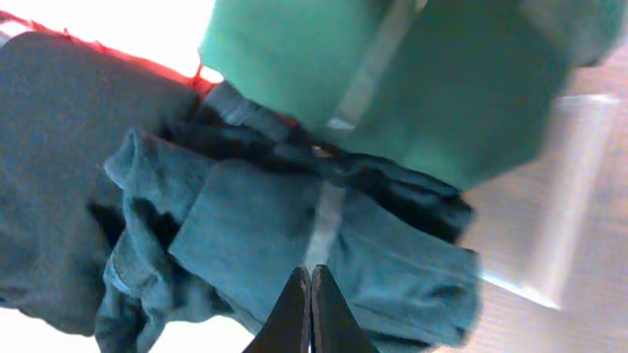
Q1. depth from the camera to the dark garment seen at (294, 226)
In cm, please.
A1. About 15.1 cm

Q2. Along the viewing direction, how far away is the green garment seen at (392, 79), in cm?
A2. About 15.5 cm

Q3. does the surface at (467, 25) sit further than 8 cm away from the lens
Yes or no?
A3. Yes

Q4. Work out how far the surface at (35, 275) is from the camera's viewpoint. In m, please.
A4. About 0.141 m

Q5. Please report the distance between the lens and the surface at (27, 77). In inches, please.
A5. About 5.7 in

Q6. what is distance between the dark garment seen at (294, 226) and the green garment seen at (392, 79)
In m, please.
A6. About 0.085 m

